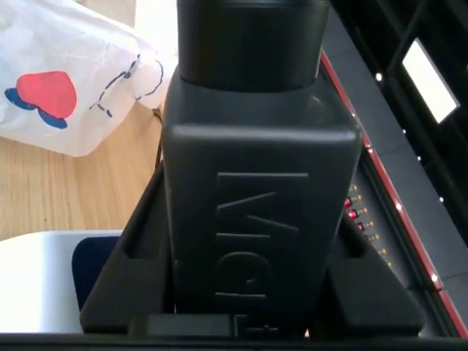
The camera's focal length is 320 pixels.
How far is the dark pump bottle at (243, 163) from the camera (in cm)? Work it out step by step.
Actual size ≈ 3.2 cm
Endpoints: (165, 163), (356, 163)
Size in pixels = 356 - 165 = 191 px
Distance from the camera = focal length * actual size / size in pixels = 320 * 3.2 / 191 = 5.4 cm
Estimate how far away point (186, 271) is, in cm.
6.9
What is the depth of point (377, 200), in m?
1.890
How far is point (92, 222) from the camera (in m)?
0.217
